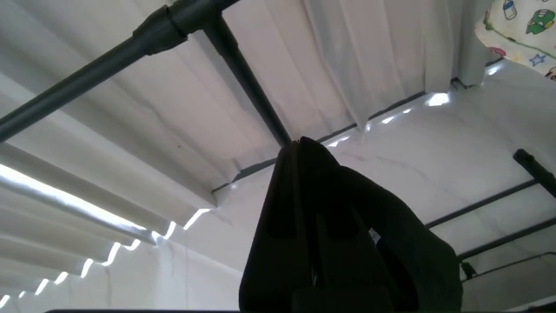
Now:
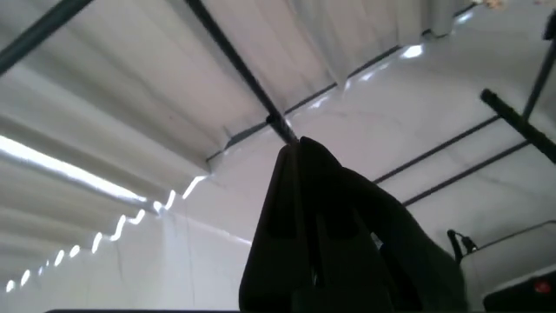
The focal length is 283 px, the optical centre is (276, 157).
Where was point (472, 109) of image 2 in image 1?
[504, 169]
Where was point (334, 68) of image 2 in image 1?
[356, 108]
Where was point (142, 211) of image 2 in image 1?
[137, 240]
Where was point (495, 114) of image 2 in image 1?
[531, 178]
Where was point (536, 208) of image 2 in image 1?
out of view
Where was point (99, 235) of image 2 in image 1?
[90, 260]
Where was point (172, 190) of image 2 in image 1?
[172, 221]
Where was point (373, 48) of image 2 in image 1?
[398, 91]
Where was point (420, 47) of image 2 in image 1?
[446, 95]
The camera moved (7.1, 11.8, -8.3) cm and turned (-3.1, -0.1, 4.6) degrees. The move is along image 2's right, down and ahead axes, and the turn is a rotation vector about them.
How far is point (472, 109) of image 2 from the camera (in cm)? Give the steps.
Match in image 1: (504, 169)
Lens distortion: small
Corrected for the turn = (504, 169) rotated by (3.1, 0.1, -4.6) degrees = (505, 135)
Shift in x = 505 - 472 = 33 px
Pixels from centre = 505 - 276 = 229 px
Depth = (focal length * move right - pixels from centre * move ahead) / shift = (283 * 7.1 - 229 * (-8.3)) / 33 = (2009.3 - (-1900.7)) / 33 = 3910 / 33 = 118.5 cm
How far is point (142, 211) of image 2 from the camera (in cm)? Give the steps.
Match in image 1: (137, 240)
Lens distortion: small
Corrected for the turn = (137, 240) rotated by (3.1, 0.1, -4.6) degrees = (146, 234)
Shift in y = 234 - 211 = 23 px
Pixels from centre = 234 - 157 = 77 px
Depth = (focal length * move down - pixels from centre * move ahead) / shift = (283 * 11.8 - 77 * (-8.3)) / 23 = (3339.4 - (-639.1)) / 23 = 3978.5 / 23 = 173.0 cm
